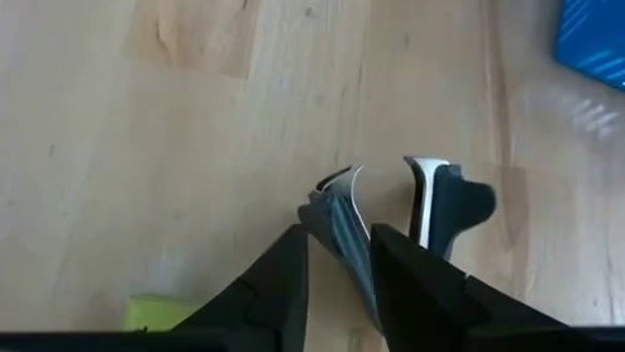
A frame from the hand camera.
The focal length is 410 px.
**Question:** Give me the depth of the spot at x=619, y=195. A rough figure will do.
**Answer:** 16 cm

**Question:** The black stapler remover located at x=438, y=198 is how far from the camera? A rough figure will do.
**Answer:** 12 cm

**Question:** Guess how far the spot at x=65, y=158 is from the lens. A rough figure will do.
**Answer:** 13 cm

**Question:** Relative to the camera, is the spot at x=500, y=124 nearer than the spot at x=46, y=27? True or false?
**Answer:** False

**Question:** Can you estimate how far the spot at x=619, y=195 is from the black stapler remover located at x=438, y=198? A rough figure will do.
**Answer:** 10 cm

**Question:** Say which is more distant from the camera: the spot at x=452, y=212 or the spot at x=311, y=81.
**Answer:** The spot at x=311, y=81

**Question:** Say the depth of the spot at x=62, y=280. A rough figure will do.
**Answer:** 12 cm

